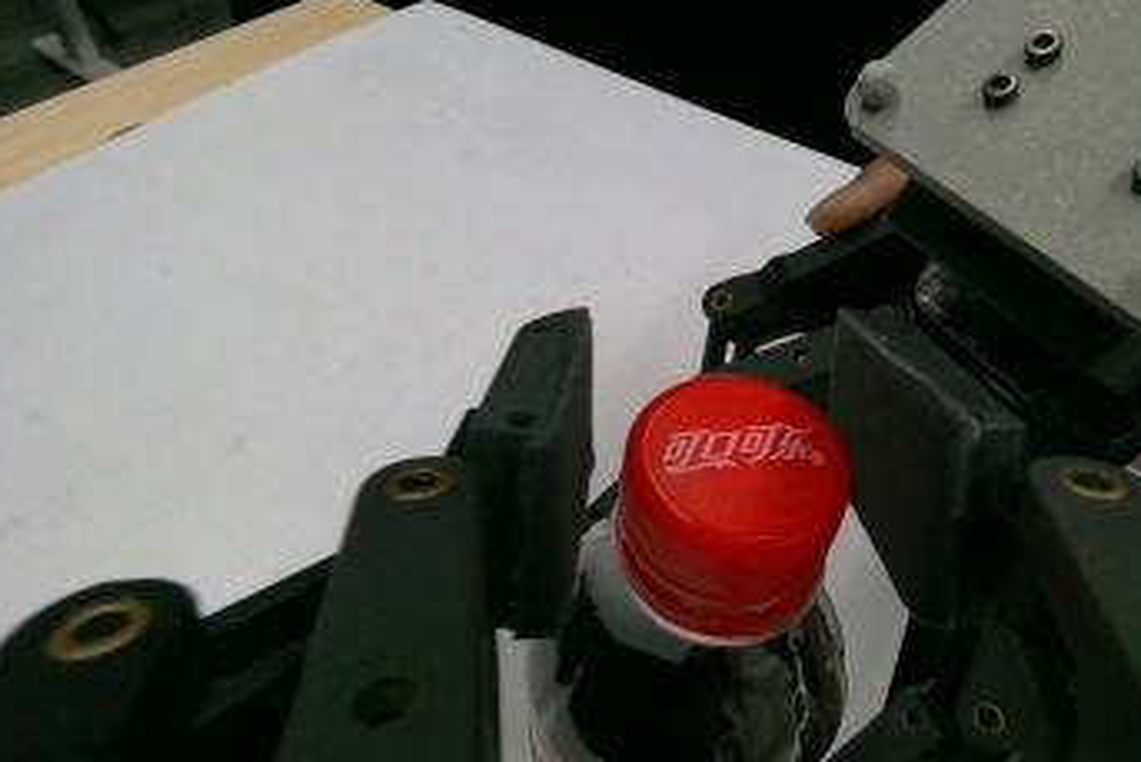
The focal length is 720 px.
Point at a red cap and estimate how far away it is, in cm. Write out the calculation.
Pixel: (736, 470)
Edge pixels: (685, 626), (768, 380)
Apparent span = sqrt((768 - 685)^2 + (626 - 380)^2) = 260 px
True span ≈ 3.9 cm
Distance from the camera = focal length * true span / apparent span = 720 * 3.9 / 260 = 10.8 cm
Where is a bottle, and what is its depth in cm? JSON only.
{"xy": [686, 670], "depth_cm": 11.7}
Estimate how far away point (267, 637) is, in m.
0.066
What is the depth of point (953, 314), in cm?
14.5
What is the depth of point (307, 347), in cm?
33.8
